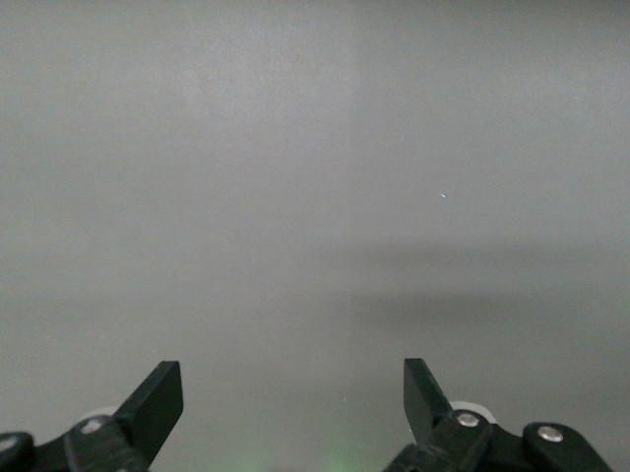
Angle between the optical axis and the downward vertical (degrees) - 13°
